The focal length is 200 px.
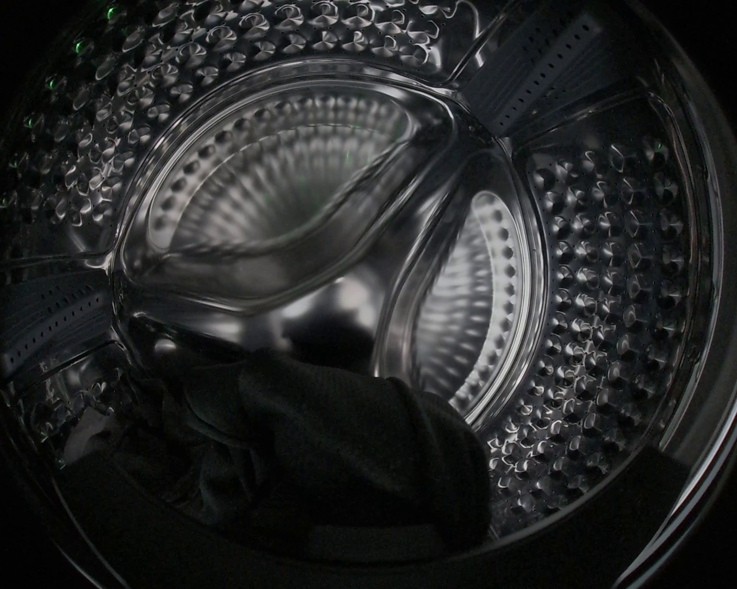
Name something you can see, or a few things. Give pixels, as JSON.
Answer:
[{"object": "steel drum", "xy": [323, 191]}, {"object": "black garment", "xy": [329, 445]}]

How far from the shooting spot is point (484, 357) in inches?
8.68

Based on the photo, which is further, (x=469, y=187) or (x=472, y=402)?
(x=472, y=402)

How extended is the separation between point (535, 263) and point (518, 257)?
23mm

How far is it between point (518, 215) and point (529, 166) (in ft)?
0.191

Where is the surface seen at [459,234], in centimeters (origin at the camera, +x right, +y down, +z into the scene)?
(8.8, -5.6, 17.7)

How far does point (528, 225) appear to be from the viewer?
0.188 metres

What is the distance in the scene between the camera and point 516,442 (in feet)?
0.547

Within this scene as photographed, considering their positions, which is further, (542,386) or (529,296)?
(529,296)

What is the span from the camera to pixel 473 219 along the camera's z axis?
183 mm

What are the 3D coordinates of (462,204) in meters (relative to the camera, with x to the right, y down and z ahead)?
(0.091, -0.086, 0.172)

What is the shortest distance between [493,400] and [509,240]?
204mm

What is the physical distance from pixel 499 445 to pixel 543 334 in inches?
5.80

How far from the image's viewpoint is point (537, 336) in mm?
197

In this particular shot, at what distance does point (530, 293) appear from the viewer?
0.207m

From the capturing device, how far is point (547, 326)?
18.8cm

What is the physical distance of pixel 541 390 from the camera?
0.173 metres
